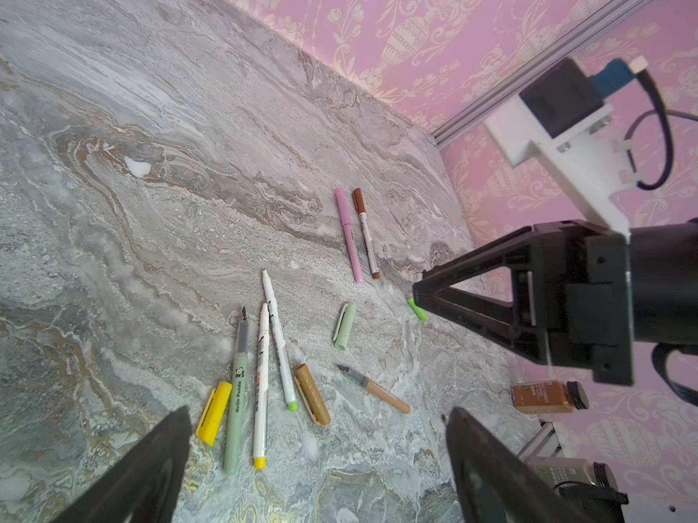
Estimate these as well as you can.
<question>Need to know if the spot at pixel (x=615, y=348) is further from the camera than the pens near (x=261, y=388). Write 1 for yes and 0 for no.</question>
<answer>0</answer>
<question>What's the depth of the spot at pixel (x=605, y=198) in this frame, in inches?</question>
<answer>About 6.2 in.</answer>
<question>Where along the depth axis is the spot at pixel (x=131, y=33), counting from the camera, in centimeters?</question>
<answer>About 28.7 cm.</answer>
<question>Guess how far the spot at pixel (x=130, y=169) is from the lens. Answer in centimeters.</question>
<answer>About 24.1 cm.</answer>
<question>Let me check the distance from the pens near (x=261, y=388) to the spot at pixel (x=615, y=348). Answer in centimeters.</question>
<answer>About 23.2 cm.</answer>
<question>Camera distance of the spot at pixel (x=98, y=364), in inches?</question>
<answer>About 7.3 in.</answer>
